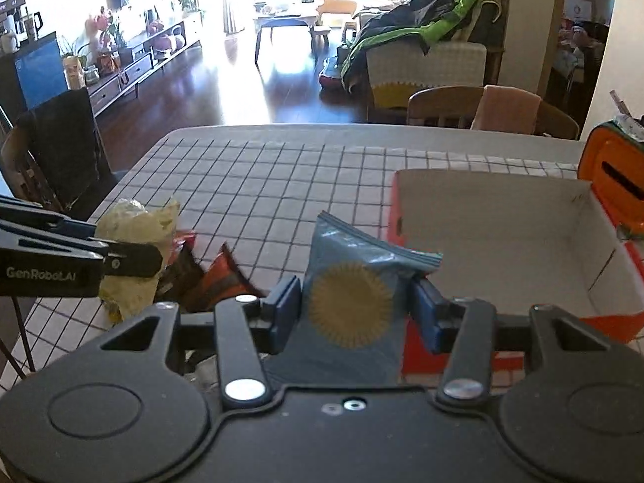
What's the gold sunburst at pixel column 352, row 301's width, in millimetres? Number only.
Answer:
29
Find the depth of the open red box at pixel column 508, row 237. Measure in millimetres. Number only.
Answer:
478
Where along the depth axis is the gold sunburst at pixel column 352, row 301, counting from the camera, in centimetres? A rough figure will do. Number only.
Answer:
13
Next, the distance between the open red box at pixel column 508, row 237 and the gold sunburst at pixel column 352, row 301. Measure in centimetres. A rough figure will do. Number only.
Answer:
41
